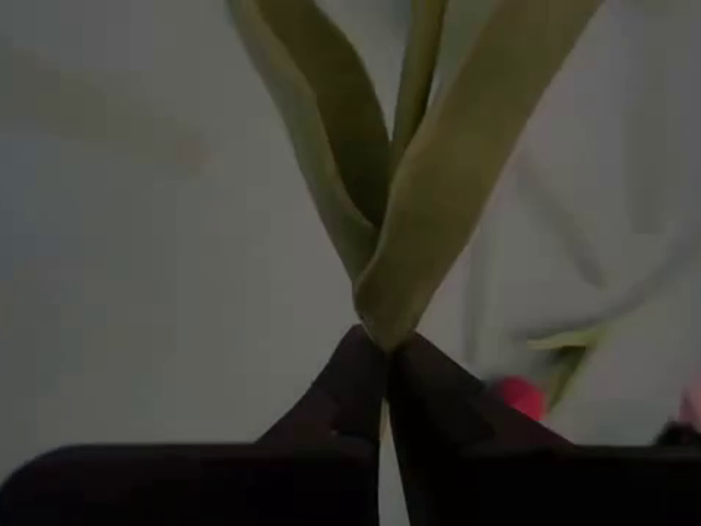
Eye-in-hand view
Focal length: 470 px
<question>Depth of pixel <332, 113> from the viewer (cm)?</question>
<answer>Its depth is about 10.1cm.</answer>
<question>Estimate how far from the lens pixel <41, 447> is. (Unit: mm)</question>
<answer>215mm, roughly.</answer>
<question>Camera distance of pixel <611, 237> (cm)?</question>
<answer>It's roughly 39.1cm from the lens.</answer>
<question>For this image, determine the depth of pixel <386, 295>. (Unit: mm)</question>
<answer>About 93mm.</answer>
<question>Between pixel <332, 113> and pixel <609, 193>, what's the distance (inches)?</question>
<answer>~14.3in</answer>
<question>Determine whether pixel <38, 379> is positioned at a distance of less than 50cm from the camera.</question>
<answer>Yes</answer>
